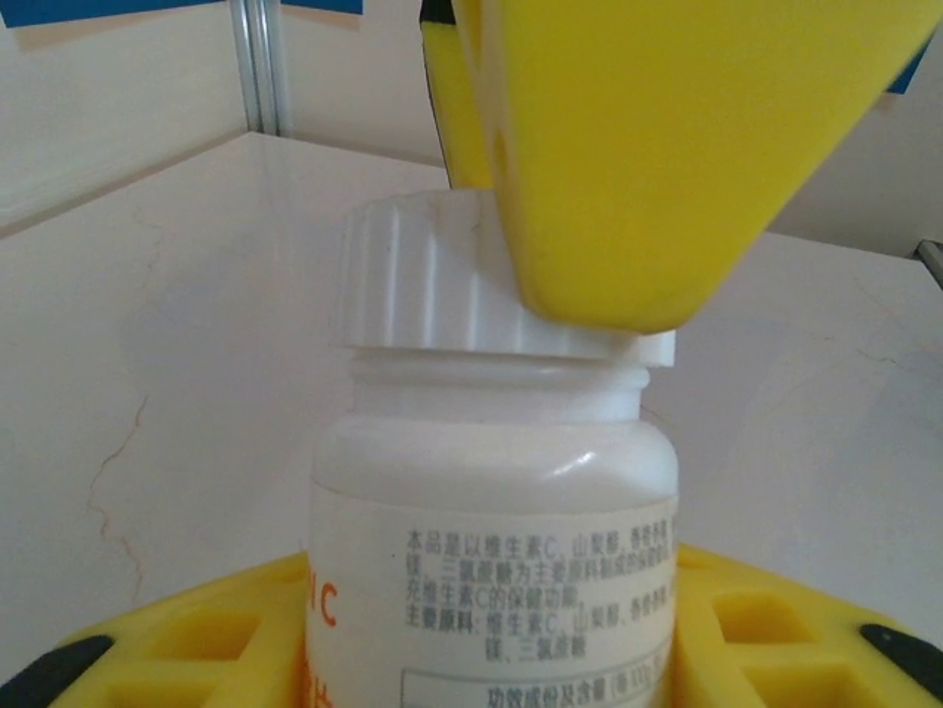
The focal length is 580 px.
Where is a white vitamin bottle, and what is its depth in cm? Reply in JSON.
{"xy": [494, 516], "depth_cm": 5.0}
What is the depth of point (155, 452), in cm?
27.6
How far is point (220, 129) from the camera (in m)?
0.642
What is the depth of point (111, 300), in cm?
37.2
